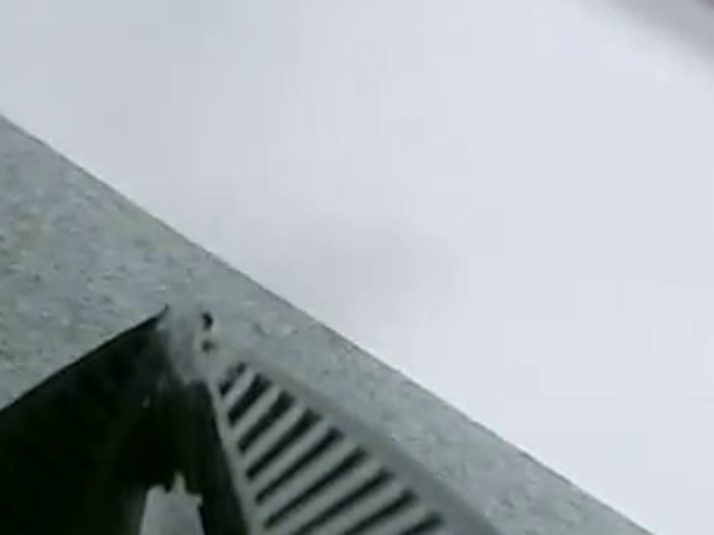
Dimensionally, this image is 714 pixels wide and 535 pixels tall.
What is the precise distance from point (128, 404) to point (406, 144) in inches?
15.53

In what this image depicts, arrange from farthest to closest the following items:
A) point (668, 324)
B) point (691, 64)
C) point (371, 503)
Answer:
point (668, 324) → point (691, 64) → point (371, 503)

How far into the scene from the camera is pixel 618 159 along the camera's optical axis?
0.483m

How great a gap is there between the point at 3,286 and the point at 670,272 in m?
0.293

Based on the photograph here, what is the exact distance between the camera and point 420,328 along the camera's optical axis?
0.531 meters

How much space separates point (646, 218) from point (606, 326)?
0.183ft

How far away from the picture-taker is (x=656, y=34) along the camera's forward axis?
0.460 meters

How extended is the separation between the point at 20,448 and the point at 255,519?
0.079 feet

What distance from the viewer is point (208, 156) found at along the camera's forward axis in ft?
1.702

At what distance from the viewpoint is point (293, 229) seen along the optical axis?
52.5 cm

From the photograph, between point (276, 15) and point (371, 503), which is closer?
point (371, 503)

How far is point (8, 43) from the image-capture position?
517mm

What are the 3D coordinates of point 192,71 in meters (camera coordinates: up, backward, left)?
(0.095, -0.504, 0.079)

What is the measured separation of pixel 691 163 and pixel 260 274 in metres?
0.207

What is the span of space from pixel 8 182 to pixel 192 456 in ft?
1.325

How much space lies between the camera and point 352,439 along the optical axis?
108 mm

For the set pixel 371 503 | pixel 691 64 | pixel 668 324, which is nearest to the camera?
pixel 371 503

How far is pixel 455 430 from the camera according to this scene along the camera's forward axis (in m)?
0.526

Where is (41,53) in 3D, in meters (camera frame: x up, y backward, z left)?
(0.107, -0.515, 0.158)

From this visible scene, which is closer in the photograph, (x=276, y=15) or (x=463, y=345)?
(x=276, y=15)

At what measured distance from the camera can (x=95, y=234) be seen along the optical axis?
49.2cm

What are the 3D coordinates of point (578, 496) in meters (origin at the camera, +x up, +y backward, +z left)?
(-0.109, -0.538, -0.105)

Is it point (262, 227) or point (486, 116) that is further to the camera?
point (262, 227)
